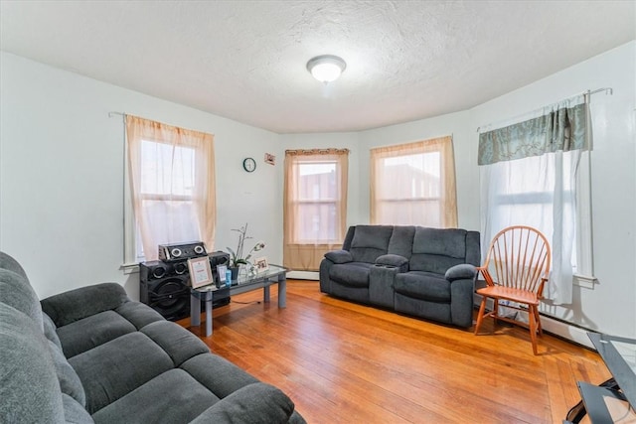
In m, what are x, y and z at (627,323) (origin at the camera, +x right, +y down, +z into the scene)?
(2.46, 0.88, 2.11)

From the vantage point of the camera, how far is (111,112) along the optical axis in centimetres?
275

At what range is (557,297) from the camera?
8.04 feet

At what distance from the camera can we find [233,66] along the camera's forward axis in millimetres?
2389

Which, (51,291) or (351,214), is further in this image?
(351,214)

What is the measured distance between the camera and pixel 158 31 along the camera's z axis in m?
1.92

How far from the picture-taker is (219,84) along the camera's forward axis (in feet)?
9.06

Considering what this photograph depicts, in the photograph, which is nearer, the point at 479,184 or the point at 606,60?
the point at 606,60

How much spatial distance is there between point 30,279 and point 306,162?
3.50m

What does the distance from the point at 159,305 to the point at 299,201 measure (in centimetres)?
249

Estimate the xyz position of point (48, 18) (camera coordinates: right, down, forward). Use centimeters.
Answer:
(-181, -130, 179)

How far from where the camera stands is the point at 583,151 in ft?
7.79

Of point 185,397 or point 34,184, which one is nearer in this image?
point 185,397

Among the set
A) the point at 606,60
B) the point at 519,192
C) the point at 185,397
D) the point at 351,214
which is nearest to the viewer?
the point at 185,397

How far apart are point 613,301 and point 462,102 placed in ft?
7.95

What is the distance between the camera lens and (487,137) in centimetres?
321

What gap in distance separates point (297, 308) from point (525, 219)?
8.96 feet

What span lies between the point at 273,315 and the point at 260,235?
154 centimetres

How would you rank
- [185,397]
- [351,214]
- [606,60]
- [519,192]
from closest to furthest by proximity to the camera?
[185,397] → [606,60] → [519,192] → [351,214]

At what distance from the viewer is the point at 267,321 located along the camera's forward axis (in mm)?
2895

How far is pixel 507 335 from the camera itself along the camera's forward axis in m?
2.57

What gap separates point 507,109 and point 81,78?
4449 mm

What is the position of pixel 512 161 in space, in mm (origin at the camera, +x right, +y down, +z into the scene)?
(2141, -559, 2928)
